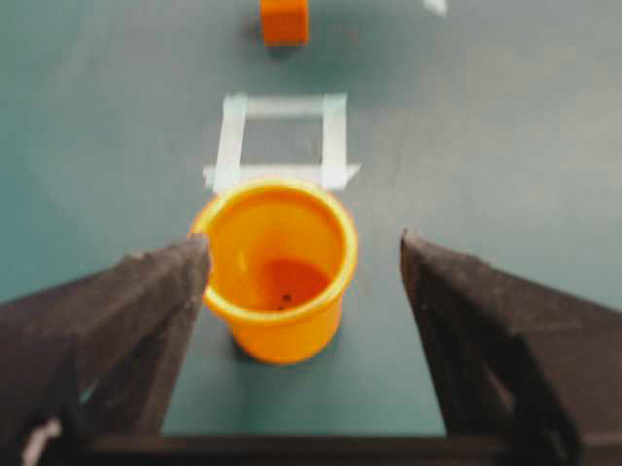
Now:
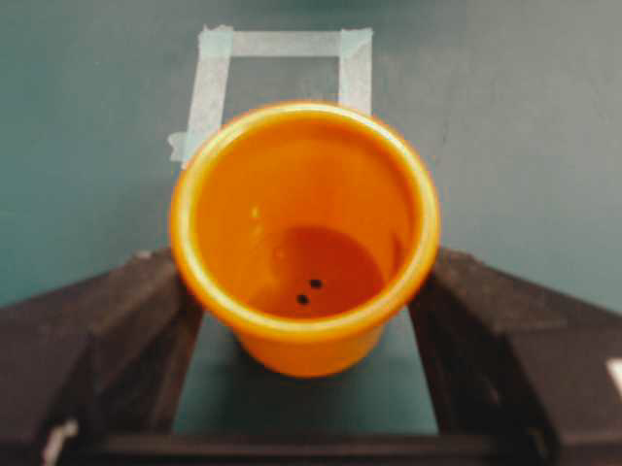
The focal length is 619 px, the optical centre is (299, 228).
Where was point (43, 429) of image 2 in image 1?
on the gripper
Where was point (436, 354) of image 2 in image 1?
on the gripper
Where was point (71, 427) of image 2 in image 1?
on the gripper
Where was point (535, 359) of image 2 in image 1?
on the gripper
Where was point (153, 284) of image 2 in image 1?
on the gripper
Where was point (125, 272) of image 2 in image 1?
on the gripper
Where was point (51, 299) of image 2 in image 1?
on the gripper
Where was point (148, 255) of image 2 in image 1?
on the gripper
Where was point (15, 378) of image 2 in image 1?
on the gripper
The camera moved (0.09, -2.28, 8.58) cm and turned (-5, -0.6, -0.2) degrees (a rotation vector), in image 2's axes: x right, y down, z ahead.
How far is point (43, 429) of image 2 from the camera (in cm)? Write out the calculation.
In image 1: it moves with the camera, so can't triangulate
Depth by eye ≈ 8.7 cm
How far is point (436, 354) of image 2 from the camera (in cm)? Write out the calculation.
In image 1: it moves with the camera, so can't triangulate
Depth by eye ≈ 13.7 cm
